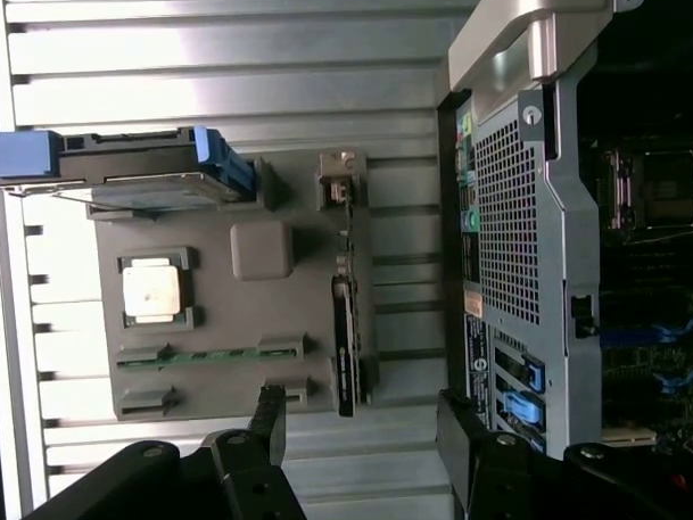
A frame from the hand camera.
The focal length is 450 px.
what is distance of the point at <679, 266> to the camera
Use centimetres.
~35.7 cm
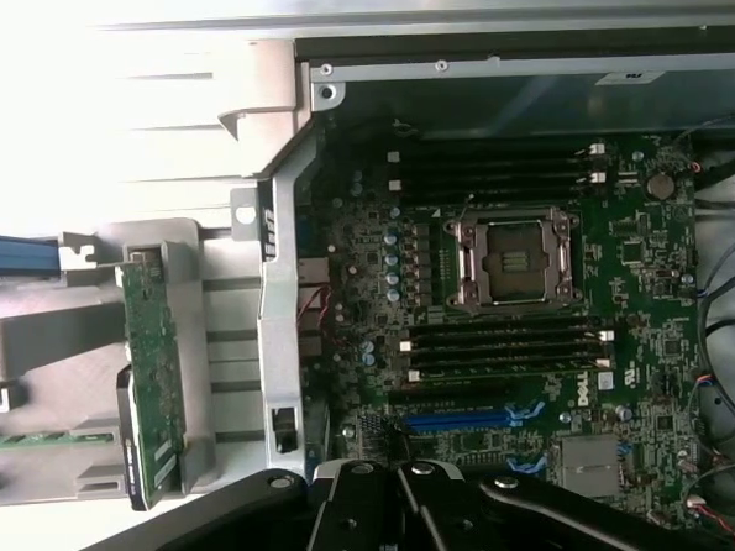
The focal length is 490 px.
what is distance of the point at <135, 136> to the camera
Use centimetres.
~37.1 cm
